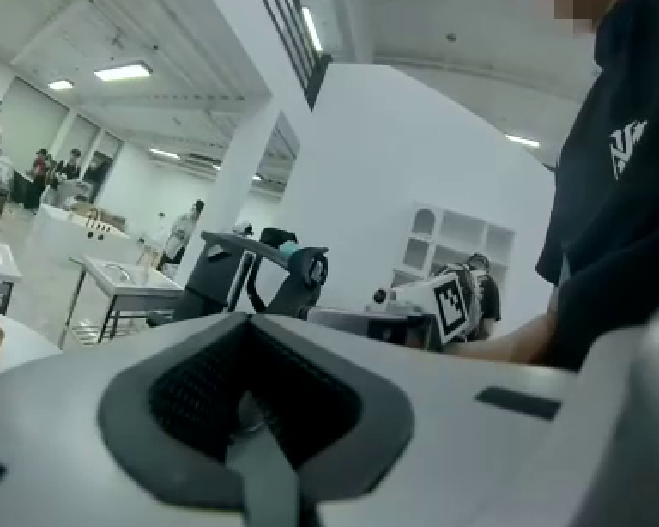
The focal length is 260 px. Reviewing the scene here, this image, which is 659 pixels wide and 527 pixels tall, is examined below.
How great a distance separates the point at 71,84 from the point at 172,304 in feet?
13.643

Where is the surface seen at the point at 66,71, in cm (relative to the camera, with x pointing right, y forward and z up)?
(-417.2, 199.9, 300.0)

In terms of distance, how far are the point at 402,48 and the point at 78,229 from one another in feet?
22.050

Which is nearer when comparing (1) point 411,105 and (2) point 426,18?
(1) point 411,105

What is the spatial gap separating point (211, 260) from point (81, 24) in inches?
120.05

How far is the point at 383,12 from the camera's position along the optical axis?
349.9 centimetres

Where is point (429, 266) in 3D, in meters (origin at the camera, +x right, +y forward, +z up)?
(0.831, 2.264, -0.046)

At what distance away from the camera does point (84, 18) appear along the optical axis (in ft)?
3.397

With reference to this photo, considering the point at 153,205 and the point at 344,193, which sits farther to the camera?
the point at 153,205

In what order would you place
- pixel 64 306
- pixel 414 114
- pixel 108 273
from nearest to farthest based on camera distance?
pixel 108 273, pixel 64 306, pixel 414 114

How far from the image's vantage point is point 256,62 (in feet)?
4.984

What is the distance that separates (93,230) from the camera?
273.2 cm

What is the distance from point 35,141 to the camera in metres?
2.525

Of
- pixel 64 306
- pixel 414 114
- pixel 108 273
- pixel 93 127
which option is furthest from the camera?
pixel 93 127

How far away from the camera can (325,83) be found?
110.64 inches

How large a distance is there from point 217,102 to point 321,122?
1341 mm

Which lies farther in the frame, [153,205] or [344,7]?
[153,205]

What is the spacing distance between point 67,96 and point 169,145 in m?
2.489

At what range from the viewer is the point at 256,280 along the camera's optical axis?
146.8 centimetres

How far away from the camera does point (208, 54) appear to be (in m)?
1.711

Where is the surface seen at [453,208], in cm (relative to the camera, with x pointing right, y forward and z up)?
(115.7, 240.7, 45.2)

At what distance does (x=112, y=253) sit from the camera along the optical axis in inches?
125.60

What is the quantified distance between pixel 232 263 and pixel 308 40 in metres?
2.886
